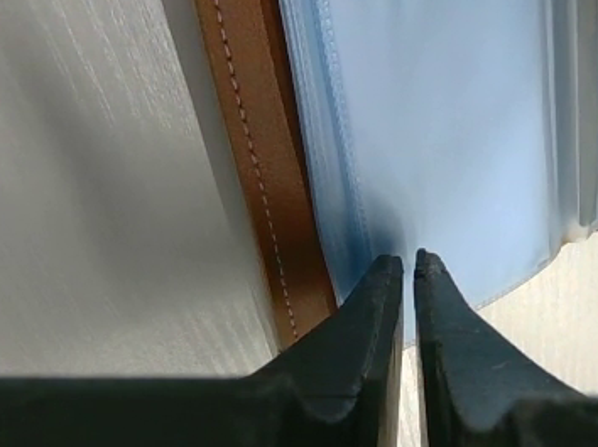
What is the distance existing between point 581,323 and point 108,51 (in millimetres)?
174

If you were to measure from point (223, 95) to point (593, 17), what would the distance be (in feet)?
0.298

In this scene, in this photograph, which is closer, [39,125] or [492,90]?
[39,125]

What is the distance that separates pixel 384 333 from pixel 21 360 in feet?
0.215

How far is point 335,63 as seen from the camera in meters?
0.118

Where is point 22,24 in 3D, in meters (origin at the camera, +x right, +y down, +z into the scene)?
(-0.040, -0.029, 0.102)

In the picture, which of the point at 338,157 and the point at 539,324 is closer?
the point at 338,157

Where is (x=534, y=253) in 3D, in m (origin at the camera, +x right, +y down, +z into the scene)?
(0.063, 0.008, 0.170)

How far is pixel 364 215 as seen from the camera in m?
0.137

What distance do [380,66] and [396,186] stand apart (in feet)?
0.087

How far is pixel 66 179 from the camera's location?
11.4 cm

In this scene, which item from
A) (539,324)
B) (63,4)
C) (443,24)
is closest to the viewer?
(63,4)

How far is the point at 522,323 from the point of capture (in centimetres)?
19.5

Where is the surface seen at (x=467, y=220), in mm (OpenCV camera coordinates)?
(40, -1, 152)

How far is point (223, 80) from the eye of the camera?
0.114m

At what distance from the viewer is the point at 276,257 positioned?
0.135 metres

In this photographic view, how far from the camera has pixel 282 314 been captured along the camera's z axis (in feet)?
0.469

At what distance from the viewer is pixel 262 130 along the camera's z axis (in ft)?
0.397

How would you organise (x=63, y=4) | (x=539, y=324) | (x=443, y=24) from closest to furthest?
1. (x=63, y=4)
2. (x=443, y=24)
3. (x=539, y=324)

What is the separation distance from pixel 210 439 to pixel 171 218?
0.094 metres

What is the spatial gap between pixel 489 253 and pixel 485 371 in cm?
8.5

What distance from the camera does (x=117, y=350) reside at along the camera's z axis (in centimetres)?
13.2
